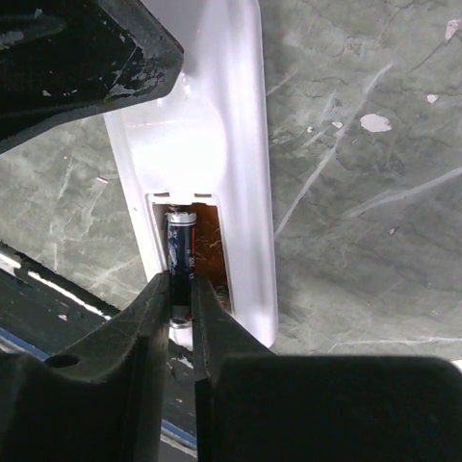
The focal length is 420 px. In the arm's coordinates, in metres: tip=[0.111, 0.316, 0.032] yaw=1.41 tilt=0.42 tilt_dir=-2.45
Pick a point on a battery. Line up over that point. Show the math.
Battery: at (179, 233)
Going straight down, the gripper lands at: (199, 248)
Error right in the image: about 0.002 m
Error up in the image: about 0.022 m
Image right, in the arm's axes = (cos(yaw), sin(yaw)) = (cos(1.41), sin(1.41)) = (0.160, 0.987)
Image up, in the arm's axes = (-sin(yaw), cos(yaw)) = (-0.987, 0.160)
Move = error right * image right + error up * image up = 0.002 * (0.160, 0.987) + 0.022 * (-0.987, 0.160) = (-0.021, 0.005) m
Target = tip + move = (0.111, 0.316) + (-0.021, 0.005) = (0.090, 0.321) m
Distance to move = sqrt((-0.021)^2 + 0.005^2) = 0.022 m
Lined up to begin with (within 0.02 m)? 0.022 >= 0.02, so no
